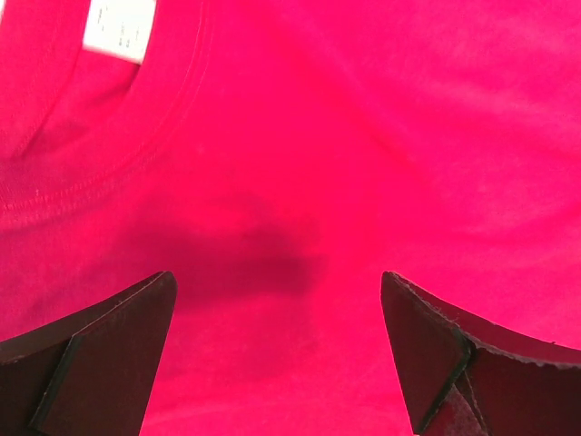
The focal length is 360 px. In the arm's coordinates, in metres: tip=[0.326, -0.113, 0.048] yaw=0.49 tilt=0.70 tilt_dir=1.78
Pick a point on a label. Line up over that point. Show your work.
Label: pixel (118, 31)
Going straight down, the gripper lands at: (263, 256)
Offset right in the image ≈ -0.062 m
Offset up in the image ≈ 0.101 m
Image right, in the arm's axes = (cos(yaw), sin(yaw)) = (cos(0.49), sin(0.49)) = (0.882, 0.471)
Image up, in the arm's axes = (-sin(yaw), cos(yaw)) = (-0.471, 0.882)
Move = offset right × image right + offset up × image up = -0.062 × (0.882, 0.471) + 0.101 × (-0.471, 0.882) = (-0.102, 0.060) m
New position = tip + move = (0.326, -0.113) + (-0.102, 0.060) = (0.224, -0.053) m
Length of the move = √((-0.102)² + 0.060²) = 0.118 m
Already lined up (within 0.02 m)? 0.118 ≥ 0.02, so no
